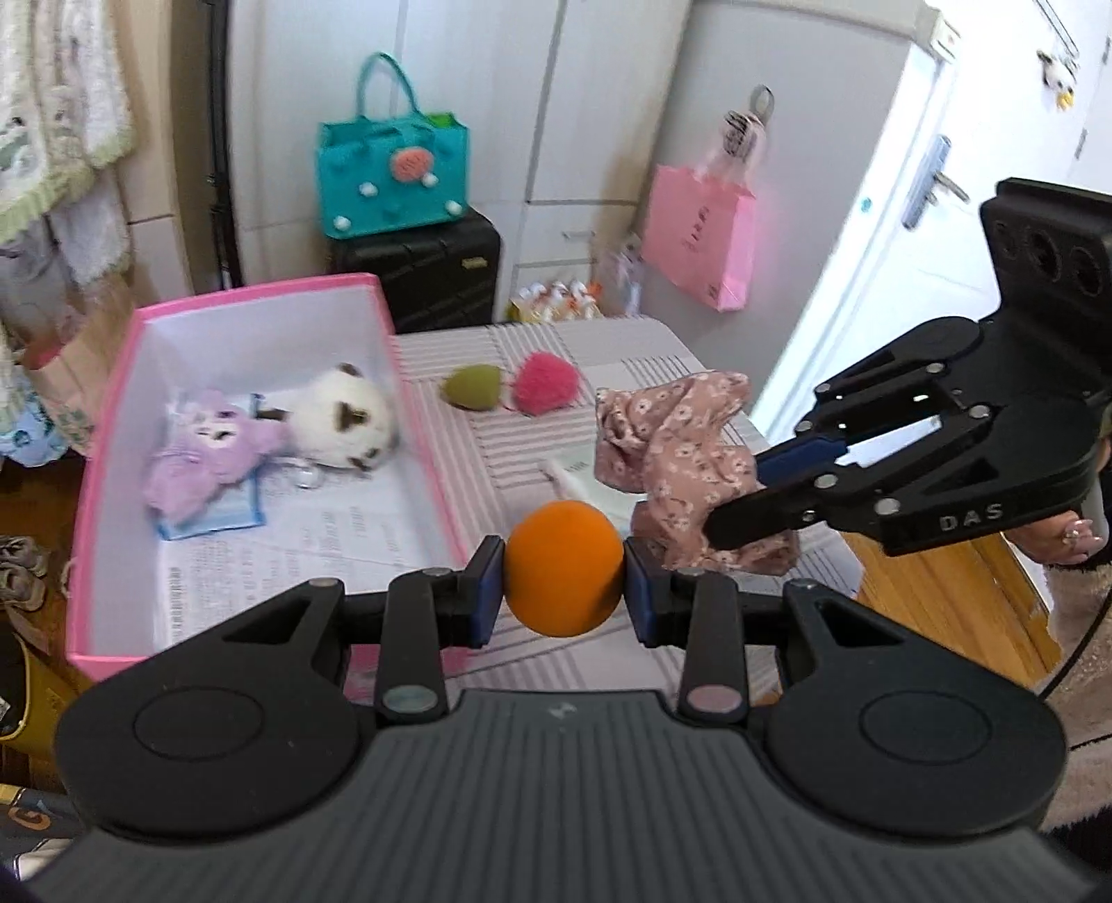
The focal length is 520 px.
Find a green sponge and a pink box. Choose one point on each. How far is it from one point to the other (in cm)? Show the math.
Green sponge: pixel (472, 386), depth ≈ 43.5 cm
Pink box: pixel (422, 445), depth ≈ 27.0 cm
Difference in the image plane ≈ 4.5 cm
Depth difference = 43.5 − 27.0 = 16.5 cm
Total distance = √(difference in the image plane² + depth difference²) = √(4.5² + 16.5²) = 17.1 cm
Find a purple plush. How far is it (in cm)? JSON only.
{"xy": [207, 461], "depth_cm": 29.0}
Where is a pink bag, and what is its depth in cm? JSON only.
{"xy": [698, 233], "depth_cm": 106.5}
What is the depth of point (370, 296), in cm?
38.3
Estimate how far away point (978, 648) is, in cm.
104.6
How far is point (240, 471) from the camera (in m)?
0.305
